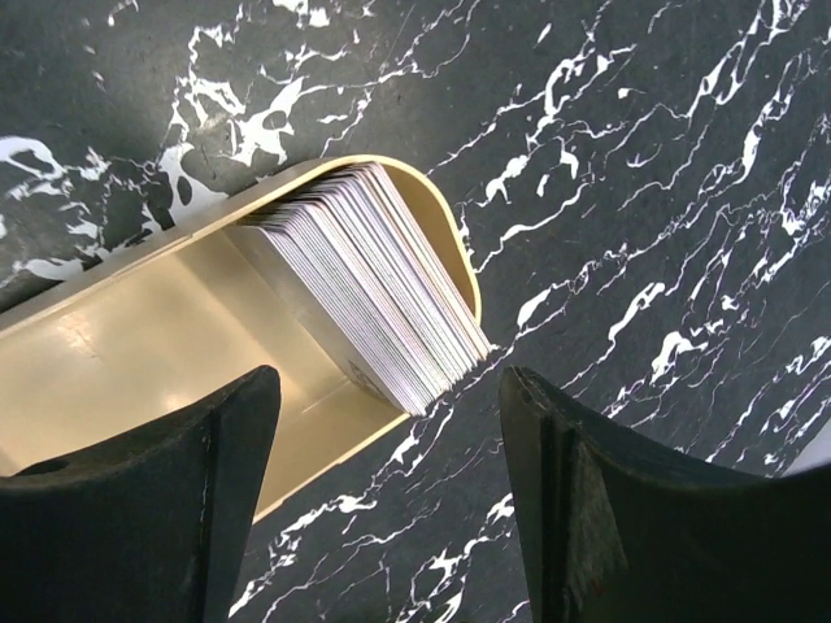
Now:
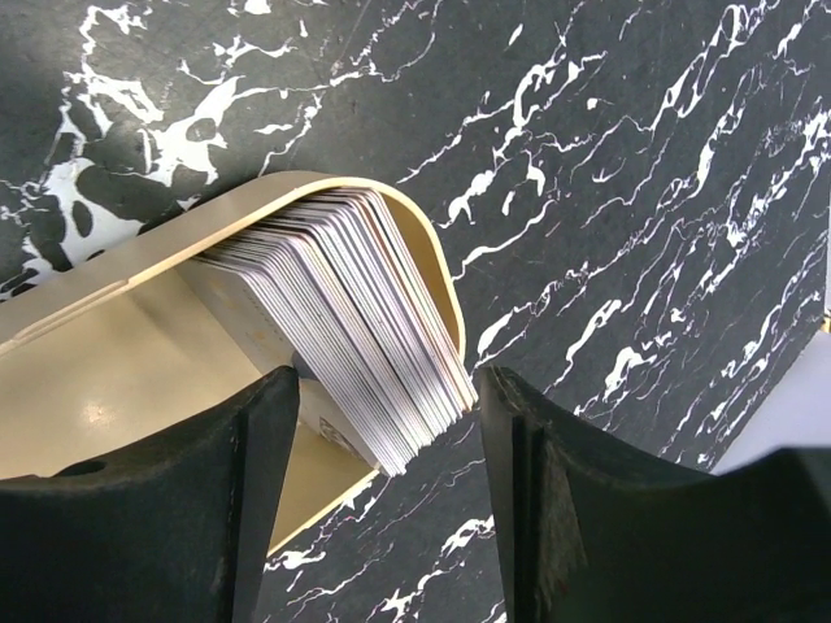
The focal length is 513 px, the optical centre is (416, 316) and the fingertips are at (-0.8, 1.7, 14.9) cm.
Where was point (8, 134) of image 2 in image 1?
[135, 125]
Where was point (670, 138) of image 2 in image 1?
[709, 124]
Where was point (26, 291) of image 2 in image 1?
[138, 245]
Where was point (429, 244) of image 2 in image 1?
[441, 214]
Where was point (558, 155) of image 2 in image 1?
[591, 141]
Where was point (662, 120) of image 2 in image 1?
[699, 107]
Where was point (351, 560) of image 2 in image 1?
[400, 512]
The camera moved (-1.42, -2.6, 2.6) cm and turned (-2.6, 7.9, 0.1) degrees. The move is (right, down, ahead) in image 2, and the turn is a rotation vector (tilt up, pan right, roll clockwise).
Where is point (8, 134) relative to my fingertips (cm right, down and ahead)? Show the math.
In image 1: (135, 125)
Lens distortion: small
Corrected for the turn = (135, 125) rotated by (2.6, -7.9, -0.1) degrees = (28, 79)
Shift in y = 79 − 134 = -55 px
Pixels from centre = 79 − 316 = -237 px
Depth = (focal length × move down − pixels from centre × move ahead) / shift = (513 × (-2.6) − (-237) × 2.6) / (-55) = (-1333.8 − (-616.2)) / (-55) = -717.6 / (-55) = 13.0 cm
Right of the camera ≈ -10.5 cm
Down from the camera ≈ -4.7 cm
Offset = (right, down, depth) − fingertips = (-10.5, -4.7, 13.0) − (-0.8, 1.7, 14.9) = (-9.7, -6.4, -1.9) cm
Would the fingertips close on that exact spot? no
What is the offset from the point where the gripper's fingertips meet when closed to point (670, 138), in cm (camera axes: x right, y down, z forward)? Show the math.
In image 1: (709, 124)
Lens distortion: small
Corrected for the turn = (709, 124) rotated by (2.6, -7.9, -0.1) degrees = (625, 110)
Shift in x = 625 − 670 = -45 px
Pixels from centre = 625 − 416 = 209 px
Depth = (focal length × move right − pixels from centre × move ahead) / shift = (513 × (-1.42) − 209 × 2.6) / (-45) = (-728.46 − 543.4) / (-45) = -1271.86 / (-45) = 28.3 cm
Right of the camera ≈ 14.3 cm
Down from the camera ≈ -9.9 cm
Offset = (right, down, depth) − fingertips = (14.3, -9.9, 28.3) − (-0.8, 1.7, 14.9) = (15.1, -11.6, 13.4) cm
Would the fingertips close on that exact spot? no
